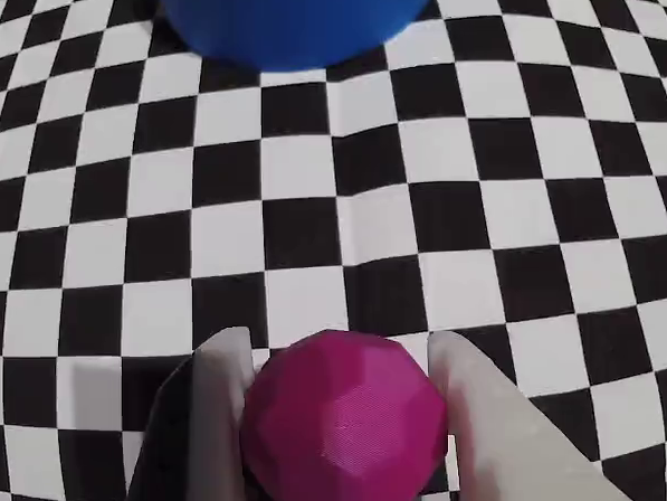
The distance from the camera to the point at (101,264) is 6.3 in.
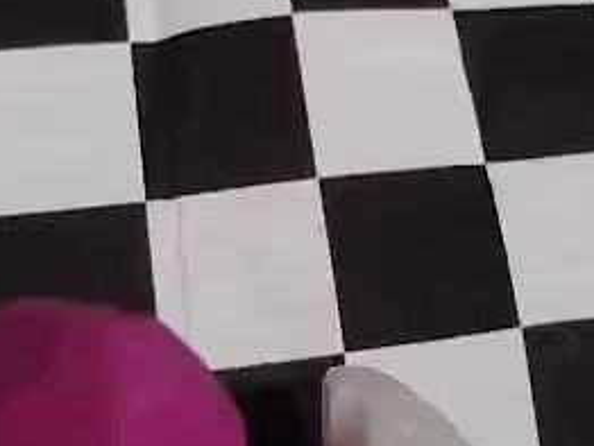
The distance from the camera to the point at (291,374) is 5.3 in.
